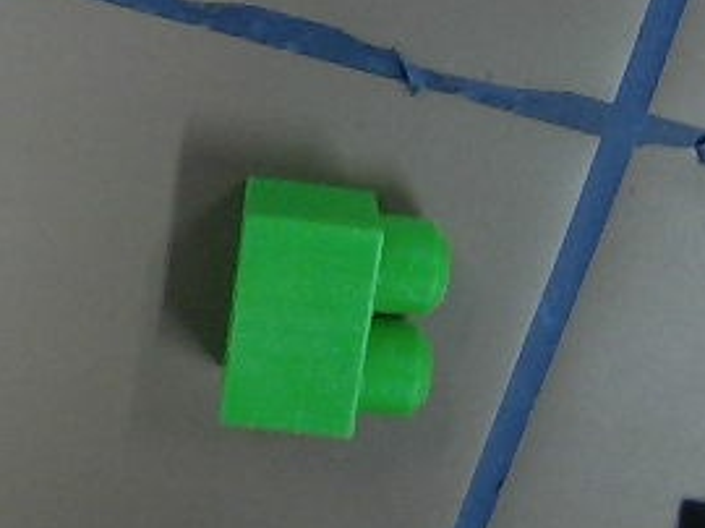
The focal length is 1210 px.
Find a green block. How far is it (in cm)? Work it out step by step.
Pixel: (335, 273)
Edges: (323, 434), (352, 190)
Apparent span = sqrt((352 - 323)**2 + (434 - 190)**2) = 246 px
Real span ~ 6.8 cm
Distance = focal length * real span / apparent span = 1210 * 6.8 / 246 = 33.4 cm
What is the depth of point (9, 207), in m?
0.355
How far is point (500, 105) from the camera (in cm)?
33.8
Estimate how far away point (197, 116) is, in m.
0.344
